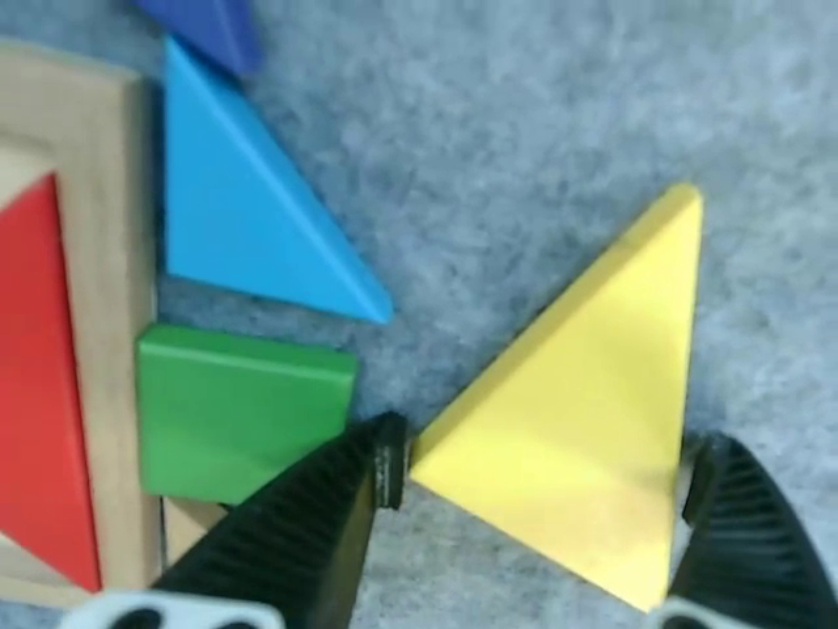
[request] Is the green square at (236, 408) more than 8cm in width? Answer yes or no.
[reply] no
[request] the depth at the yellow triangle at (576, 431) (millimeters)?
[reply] 100
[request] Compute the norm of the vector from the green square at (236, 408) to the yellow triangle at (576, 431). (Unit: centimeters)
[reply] 6
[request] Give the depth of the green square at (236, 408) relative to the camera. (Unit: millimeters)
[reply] 102
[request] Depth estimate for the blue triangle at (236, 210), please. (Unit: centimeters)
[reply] 8
